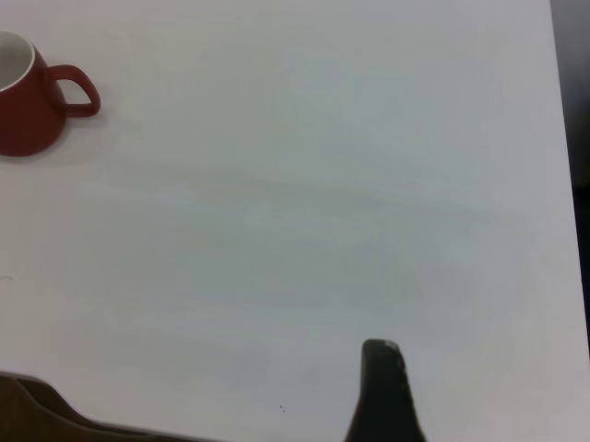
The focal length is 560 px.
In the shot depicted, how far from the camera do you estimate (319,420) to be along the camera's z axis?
442mm

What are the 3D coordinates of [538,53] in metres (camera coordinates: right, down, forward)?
(0.278, -0.193, 0.632)

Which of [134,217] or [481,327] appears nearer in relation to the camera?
[481,327]

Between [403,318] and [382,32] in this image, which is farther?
[382,32]

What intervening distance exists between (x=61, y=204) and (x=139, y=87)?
152 mm

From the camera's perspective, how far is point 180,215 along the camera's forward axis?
52.2 cm

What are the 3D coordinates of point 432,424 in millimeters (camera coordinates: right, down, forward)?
(112, 156, 443)

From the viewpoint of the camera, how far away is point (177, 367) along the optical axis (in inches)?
18.00

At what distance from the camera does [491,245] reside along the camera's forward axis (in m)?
0.519

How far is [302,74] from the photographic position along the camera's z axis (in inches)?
23.91

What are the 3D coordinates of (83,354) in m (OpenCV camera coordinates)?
(-0.168, 0.105, 0.460)

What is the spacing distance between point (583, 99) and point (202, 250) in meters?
0.567

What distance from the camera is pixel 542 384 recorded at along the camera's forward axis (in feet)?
1.513

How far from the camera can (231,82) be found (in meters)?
0.598

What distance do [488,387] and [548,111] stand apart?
306mm

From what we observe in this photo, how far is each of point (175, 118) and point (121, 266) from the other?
168 millimetres

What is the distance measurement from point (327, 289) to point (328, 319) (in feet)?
0.088

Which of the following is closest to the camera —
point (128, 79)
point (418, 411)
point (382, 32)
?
point (418, 411)

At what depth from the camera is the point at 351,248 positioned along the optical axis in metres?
0.512

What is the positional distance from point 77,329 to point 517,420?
36.3cm

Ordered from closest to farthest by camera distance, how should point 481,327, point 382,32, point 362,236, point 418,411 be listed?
point 418,411 < point 481,327 < point 362,236 < point 382,32

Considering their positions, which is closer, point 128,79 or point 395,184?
point 395,184

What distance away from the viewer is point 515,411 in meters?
0.451
